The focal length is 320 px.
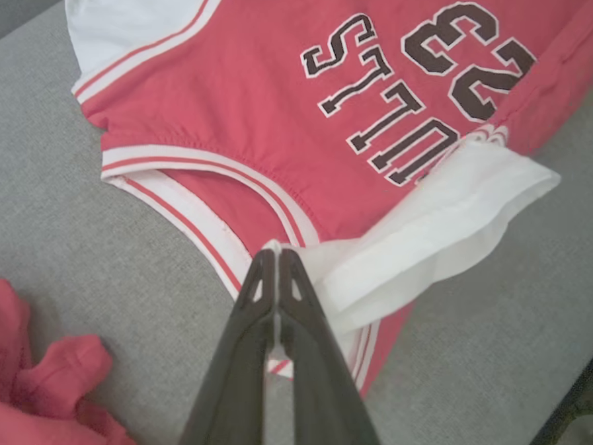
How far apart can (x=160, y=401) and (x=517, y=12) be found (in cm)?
36.3

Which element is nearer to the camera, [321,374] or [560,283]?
[321,374]

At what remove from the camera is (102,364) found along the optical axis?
0.504 feet

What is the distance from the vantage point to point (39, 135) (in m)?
0.206

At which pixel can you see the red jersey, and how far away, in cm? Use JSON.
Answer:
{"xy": [250, 91], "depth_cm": 21.4}

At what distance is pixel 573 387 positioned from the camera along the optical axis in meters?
0.211

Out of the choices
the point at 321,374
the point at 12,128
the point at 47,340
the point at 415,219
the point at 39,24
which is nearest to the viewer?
the point at 321,374

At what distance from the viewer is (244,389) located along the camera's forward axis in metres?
0.061

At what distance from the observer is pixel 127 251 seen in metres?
0.184

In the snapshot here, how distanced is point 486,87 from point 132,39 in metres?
0.254

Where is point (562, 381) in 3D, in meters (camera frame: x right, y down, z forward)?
(0.171, 0.102, 0.207)

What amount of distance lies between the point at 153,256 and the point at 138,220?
0.025m

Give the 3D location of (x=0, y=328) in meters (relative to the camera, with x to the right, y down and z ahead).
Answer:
(-0.145, 0.052, 0.143)

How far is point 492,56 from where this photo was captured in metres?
0.237

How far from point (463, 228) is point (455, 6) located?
225 millimetres

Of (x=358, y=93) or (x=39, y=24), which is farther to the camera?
(x=39, y=24)

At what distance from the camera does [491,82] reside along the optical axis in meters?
0.231

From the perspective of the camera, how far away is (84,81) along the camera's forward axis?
20.4cm
